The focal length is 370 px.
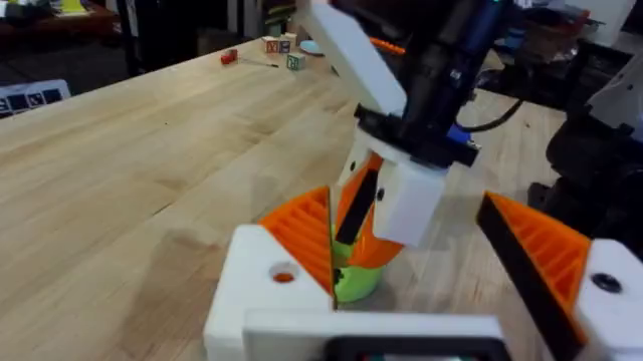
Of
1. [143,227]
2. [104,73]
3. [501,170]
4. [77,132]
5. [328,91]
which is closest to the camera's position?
[143,227]

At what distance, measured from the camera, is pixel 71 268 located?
331mm

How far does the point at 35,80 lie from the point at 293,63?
8.311ft

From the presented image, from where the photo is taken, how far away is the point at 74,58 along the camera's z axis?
288.6 centimetres

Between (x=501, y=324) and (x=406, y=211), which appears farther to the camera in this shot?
(x=501, y=324)

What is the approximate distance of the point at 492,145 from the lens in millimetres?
643

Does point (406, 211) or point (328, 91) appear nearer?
point (406, 211)

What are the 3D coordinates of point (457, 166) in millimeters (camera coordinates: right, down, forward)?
(215, -27, 566)

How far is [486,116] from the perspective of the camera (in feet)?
2.447

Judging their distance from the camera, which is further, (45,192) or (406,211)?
(45,192)

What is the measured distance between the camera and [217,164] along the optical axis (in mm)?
489

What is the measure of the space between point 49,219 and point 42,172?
0.090 m

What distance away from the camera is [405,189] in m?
0.254

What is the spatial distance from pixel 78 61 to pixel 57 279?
3.201 metres

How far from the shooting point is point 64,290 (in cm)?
31.2

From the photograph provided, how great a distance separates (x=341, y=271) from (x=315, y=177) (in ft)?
0.595

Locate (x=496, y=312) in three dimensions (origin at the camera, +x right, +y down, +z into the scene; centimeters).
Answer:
(17.2, 12.4, 35.3)

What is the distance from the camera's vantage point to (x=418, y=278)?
0.374 metres

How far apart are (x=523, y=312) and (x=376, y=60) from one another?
0.944ft

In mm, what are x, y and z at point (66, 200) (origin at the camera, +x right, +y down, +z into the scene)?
(-276, 17, 401)

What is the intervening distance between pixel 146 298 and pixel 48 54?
3.432 meters

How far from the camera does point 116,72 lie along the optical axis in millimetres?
2765

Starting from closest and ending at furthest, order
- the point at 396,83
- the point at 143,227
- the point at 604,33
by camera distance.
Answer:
the point at 396,83 → the point at 143,227 → the point at 604,33
